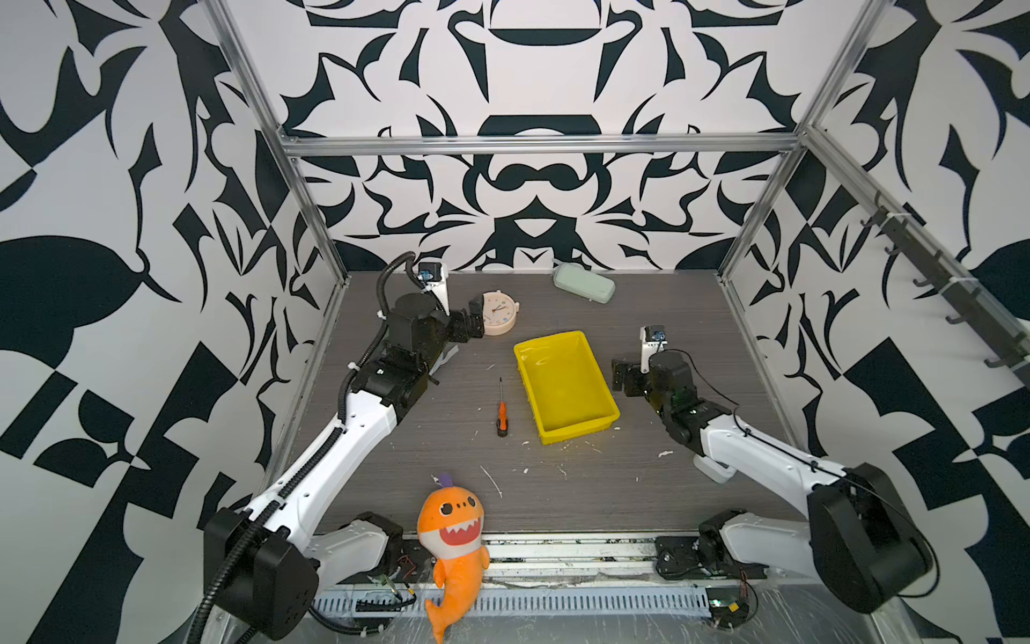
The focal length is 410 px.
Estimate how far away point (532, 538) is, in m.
0.785
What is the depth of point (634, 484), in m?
0.847
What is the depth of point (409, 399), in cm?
55.5
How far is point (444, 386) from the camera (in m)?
1.006
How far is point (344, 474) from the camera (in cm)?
47.4
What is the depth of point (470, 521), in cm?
72.9
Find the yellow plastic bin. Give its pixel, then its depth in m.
(569, 395), 0.987 m
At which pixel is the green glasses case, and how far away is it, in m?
(572, 278), 1.193 m
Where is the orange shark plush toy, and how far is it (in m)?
(449, 523), 0.721 m
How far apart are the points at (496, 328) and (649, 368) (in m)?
0.473
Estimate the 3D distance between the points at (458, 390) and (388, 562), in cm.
41.6
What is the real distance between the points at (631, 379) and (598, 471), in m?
0.226
